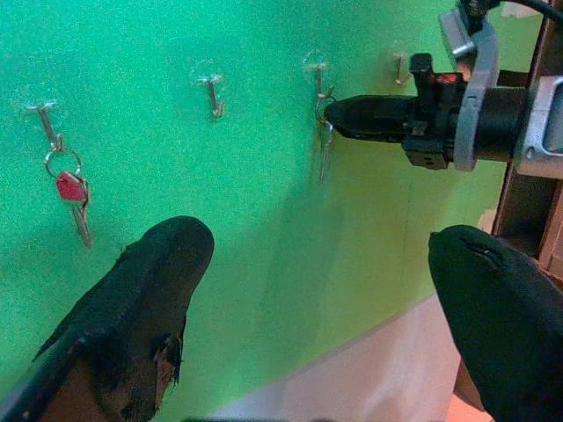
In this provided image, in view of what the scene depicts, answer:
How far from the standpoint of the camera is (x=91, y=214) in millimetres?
213

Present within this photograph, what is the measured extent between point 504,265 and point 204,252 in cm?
7.1

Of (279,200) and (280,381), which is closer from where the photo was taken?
(279,200)

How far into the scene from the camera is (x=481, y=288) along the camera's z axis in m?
0.076

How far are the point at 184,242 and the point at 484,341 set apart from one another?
0.069 metres

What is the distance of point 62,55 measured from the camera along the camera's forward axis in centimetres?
18.0

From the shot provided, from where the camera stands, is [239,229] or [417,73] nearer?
[417,73]

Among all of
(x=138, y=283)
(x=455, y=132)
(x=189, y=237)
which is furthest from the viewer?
(x=455, y=132)

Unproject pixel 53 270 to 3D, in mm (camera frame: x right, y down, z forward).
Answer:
(-137, 36, 212)

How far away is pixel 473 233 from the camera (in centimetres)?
8.7

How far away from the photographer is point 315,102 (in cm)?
28.5

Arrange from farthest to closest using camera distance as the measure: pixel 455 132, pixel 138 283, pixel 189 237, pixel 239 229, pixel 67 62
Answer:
pixel 239 229
pixel 455 132
pixel 67 62
pixel 189 237
pixel 138 283

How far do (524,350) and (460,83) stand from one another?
205 mm

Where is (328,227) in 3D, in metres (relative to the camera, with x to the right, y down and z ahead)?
(0.042, 0.016, 0.343)

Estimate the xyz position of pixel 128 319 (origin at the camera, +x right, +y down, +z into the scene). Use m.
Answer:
(-0.026, 0.018, 0.060)

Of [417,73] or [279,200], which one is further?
[279,200]

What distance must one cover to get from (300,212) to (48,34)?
0.697 feet

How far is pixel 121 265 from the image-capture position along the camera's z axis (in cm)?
7.1

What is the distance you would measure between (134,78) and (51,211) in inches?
3.46

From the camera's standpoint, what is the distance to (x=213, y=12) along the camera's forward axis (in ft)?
0.709

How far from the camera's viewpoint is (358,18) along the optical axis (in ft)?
0.918

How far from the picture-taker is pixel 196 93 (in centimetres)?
22.7

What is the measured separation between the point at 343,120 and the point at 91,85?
16.8 cm
